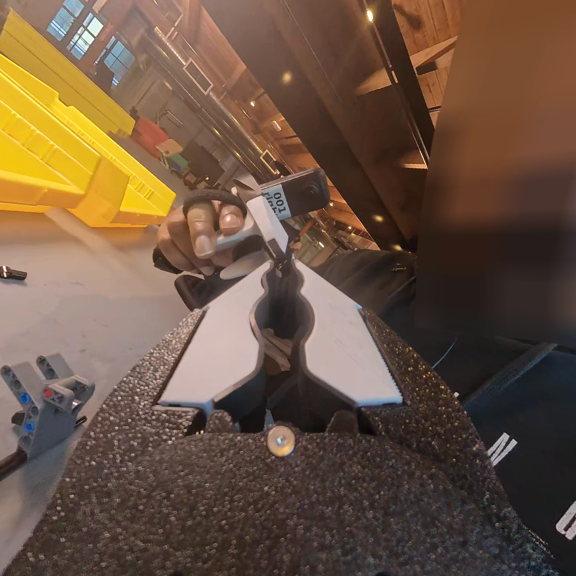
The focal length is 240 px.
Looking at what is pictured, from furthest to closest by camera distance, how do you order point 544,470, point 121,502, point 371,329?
point 544,470 > point 371,329 > point 121,502

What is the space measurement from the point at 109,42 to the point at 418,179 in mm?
5535

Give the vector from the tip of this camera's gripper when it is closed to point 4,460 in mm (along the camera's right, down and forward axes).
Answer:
(-136, 98, -37)

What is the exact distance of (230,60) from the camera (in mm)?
4419

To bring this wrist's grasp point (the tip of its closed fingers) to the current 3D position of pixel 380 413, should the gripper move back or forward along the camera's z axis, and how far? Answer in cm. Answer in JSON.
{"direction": "back", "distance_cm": 9.1}

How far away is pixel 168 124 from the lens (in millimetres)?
4441

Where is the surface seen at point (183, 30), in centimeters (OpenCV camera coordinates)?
(-186.3, -459.7, 431.9)

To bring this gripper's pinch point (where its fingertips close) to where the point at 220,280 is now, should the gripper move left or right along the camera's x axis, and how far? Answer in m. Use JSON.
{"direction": "left", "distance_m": 0.107}

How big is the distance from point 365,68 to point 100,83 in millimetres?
3017

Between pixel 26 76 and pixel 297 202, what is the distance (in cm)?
54.5

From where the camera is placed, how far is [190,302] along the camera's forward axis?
0.387 metres

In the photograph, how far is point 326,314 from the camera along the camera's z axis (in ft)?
0.309

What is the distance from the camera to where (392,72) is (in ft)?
8.204

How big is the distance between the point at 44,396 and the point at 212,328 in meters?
0.112

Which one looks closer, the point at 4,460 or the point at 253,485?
the point at 253,485

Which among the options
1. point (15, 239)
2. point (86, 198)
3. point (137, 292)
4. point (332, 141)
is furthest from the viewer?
point (332, 141)

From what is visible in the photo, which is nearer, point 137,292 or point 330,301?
point 330,301

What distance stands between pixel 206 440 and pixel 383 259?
15.46 inches

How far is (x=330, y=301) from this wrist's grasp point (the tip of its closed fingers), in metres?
0.058

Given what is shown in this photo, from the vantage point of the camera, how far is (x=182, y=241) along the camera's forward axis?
0.209 m

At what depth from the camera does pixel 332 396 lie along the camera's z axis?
6.7 cm

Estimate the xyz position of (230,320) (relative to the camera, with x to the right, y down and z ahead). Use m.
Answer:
(-0.022, 0.012, 0.091)

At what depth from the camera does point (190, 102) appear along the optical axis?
4842mm

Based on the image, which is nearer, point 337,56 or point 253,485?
point 253,485

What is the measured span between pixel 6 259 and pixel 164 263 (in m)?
0.130

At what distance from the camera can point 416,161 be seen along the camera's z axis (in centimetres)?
366.2

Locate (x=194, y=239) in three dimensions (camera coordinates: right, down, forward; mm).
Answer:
(-67, -35, 174)
